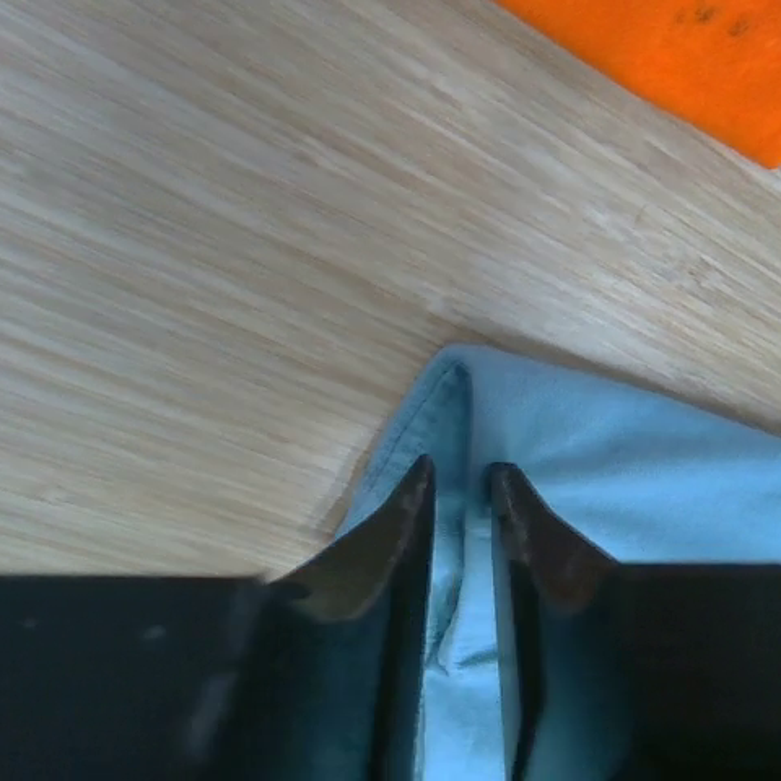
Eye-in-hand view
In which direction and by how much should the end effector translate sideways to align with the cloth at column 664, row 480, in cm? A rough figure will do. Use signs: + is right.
5
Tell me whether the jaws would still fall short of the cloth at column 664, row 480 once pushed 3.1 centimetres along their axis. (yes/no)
no
